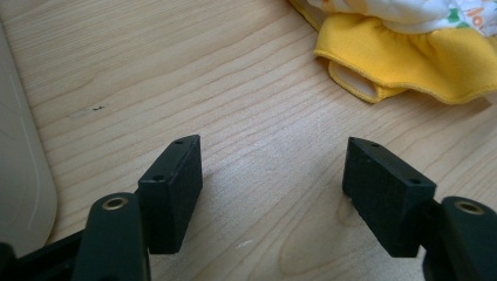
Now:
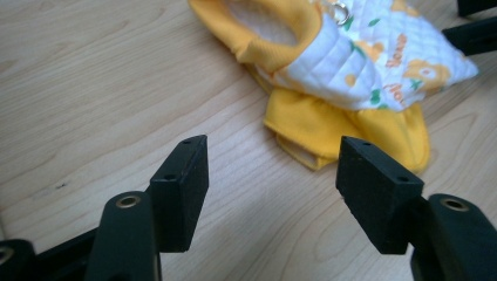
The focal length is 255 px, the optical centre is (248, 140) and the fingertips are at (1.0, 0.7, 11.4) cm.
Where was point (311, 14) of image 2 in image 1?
out of view
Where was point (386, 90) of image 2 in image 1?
[464, 13]
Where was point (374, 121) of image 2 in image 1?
[453, 39]
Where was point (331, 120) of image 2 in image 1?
[393, 48]
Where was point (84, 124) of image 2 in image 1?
[122, 53]
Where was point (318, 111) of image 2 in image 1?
[379, 38]
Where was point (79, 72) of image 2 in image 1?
[116, 5]
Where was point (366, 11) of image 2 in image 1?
out of view
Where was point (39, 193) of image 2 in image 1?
[76, 114]
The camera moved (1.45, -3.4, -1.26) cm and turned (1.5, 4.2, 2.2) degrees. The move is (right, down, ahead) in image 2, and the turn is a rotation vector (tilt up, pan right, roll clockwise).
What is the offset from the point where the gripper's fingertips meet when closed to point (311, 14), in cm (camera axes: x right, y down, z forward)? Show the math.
In image 1: out of view, so can't triangulate
Depth by eye ≈ 14.6 cm
Right of the camera = (x - centre x) * depth / focal length = (311 - 248) * 14.6 / 255 = 3.6 cm
Down from the camera = (y - centre y) * depth / focal length = (14 - 140) * 14.6 / 255 = -7.2 cm
Offset = (right, down, depth) - fingertips = (3.6, -7.2, 14.6) - (1.0, 0.7, 11.4) = (2.6, -7.9, 3.2) cm
Is that point where the fingertips would close? no
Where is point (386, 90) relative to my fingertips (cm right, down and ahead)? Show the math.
In image 1: (464, 13)
Lens distortion: small
Corrected for the turn = (464, 13) rotated by (-1.5, -4.2, -2.2) degrees = (427, 21)
Shift in y = 21 - 90 = -69 px
Pixels from centre = 21 - 140 = -119 px
Depth = (focal length * move down - pixels from centre * move ahead) / shift = (255 * (-3.4) - (-119) * (-1.26)) / (-69) = (-867 - 149.94) / (-69) = -1016.94 / (-69) = 14.7 cm
Right of the camera = (x - centre x) * depth / focal length = (386 - 248) * 14.7 / 255 = 8.0 cm
Down from the camera = (y - centre y) * depth / focal length = (90 - 140) * 14.7 / 255 = -2.9 cm
Offset = (right, down, depth) - fingertips = (8.0, -2.9, 14.7) - (1.0, 0.7, 11.4) = (7.0, -3.6, 3.3) cm
Is that point where the fingertips would close? no
